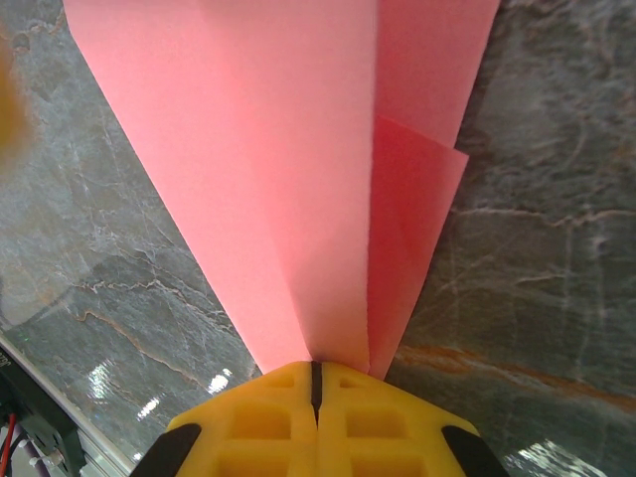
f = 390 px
From where this photo was taken, how far away is point (534, 371)? About 6.4 centimeters.
Can you tell how far point (91, 302) is from the camera? About 15.8 centimeters.
Along the optical axis, what's the offset from point (386, 128) to point (212, 218)? About 3.3 centimeters.
What depth does the camera see point (274, 130) at? About 6.8 centimeters.
What's the z-distance of point (396, 151) from the camera? About 5.8 centimeters.
What depth would a depth sensor at the camera report for point (212, 415)? About 6.6 centimeters.
